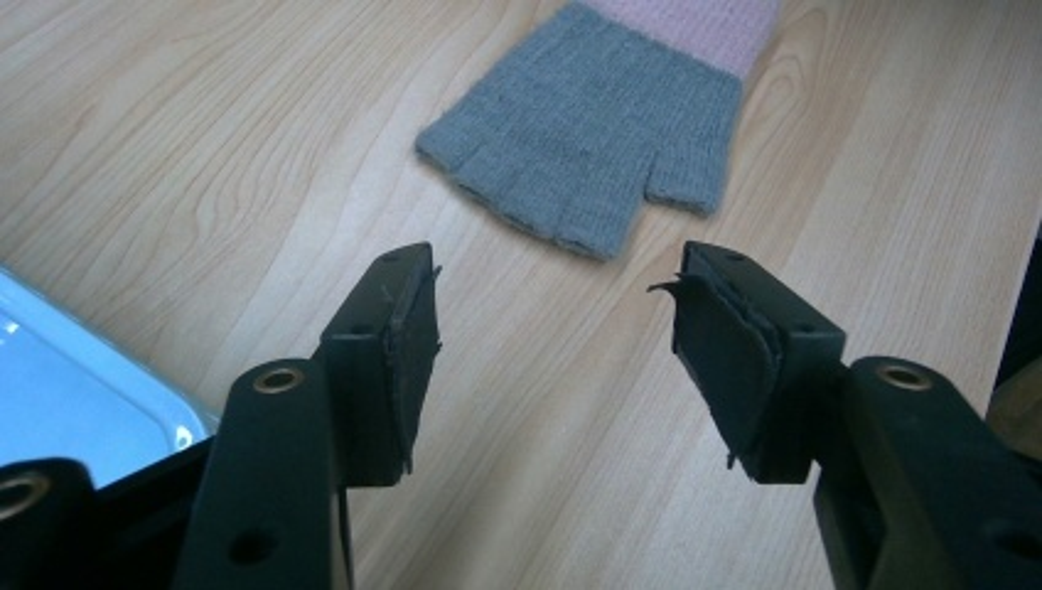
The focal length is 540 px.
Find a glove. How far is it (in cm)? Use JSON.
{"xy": [591, 129], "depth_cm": 22.3}
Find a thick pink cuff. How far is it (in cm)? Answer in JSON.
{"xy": [718, 30], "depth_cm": 25.0}
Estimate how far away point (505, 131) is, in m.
0.215
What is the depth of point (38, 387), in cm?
17.8
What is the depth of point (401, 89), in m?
0.229
